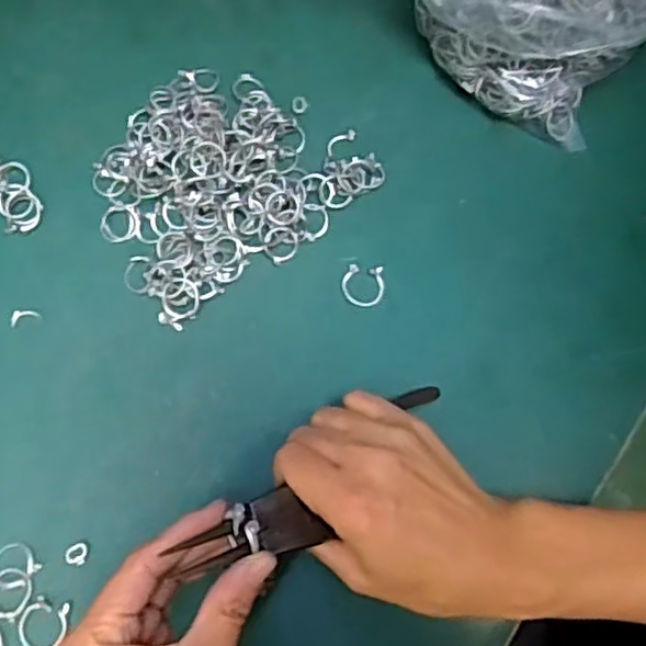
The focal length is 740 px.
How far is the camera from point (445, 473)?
33.5cm

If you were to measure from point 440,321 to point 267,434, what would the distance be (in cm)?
11.3

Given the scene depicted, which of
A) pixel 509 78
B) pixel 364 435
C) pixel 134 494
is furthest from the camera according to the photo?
pixel 509 78

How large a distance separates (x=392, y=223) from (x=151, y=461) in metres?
0.188

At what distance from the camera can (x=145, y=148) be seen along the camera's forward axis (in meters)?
0.430

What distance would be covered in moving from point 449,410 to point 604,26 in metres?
0.229

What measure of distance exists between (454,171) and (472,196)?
0.018 meters

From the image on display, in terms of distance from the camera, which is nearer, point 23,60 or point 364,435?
point 364,435

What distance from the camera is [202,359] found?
408mm

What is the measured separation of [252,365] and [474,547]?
0.152m

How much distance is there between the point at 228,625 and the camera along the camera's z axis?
0.971ft

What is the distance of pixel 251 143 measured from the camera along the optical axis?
42.6 cm

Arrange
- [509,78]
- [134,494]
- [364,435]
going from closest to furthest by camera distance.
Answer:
1. [364,435]
2. [134,494]
3. [509,78]

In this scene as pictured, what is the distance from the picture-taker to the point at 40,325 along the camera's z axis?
0.410 meters

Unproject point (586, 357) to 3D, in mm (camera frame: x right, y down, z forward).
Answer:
(140, 17, 404)

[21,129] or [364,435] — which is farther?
[21,129]

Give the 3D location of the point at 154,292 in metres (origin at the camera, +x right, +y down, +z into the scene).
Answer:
(-0.095, -0.017, 0.409)

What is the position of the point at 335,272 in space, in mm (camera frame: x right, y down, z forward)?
(7, -29, 423)

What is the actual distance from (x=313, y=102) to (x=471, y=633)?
307 mm

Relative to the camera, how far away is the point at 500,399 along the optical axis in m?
0.401

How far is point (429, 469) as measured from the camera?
1.088 ft

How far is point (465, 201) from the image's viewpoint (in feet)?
1.429
